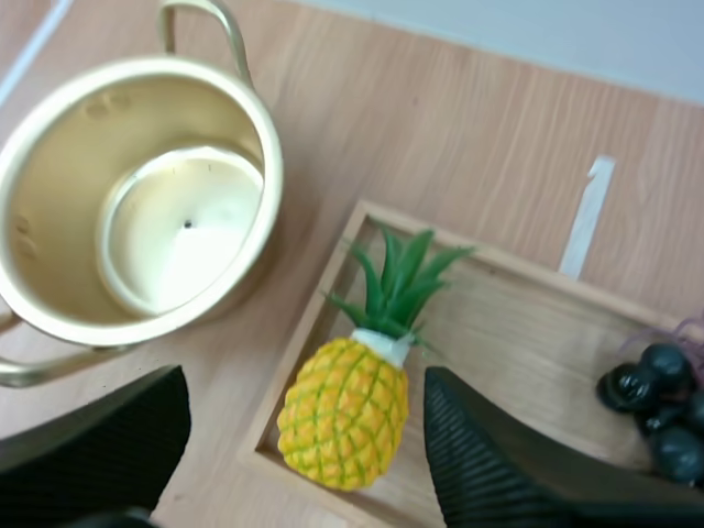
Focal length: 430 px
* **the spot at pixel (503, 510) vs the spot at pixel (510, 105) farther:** The spot at pixel (510, 105)
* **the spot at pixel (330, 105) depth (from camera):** 0.309 m
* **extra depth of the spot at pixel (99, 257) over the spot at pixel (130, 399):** 0.195 m
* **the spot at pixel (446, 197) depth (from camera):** 0.278 m
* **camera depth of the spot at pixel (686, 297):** 0.244 m
